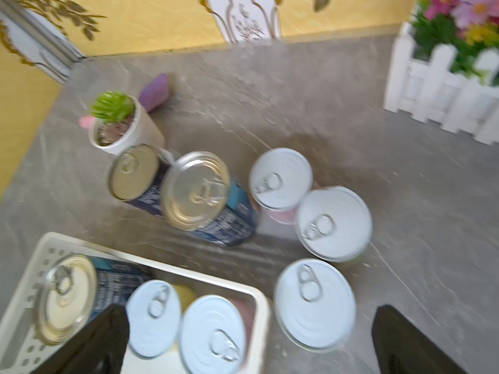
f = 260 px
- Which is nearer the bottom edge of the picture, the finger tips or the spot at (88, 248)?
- The finger tips.
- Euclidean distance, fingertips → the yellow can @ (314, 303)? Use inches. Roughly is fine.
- 7 inches.
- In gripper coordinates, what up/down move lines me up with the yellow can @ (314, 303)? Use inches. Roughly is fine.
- Down by 5 inches.
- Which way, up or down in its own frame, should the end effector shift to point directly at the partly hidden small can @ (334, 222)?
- Down.
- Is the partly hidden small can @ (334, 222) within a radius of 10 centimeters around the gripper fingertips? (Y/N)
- N.
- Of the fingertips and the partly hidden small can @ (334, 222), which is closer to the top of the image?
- The partly hidden small can @ (334, 222).
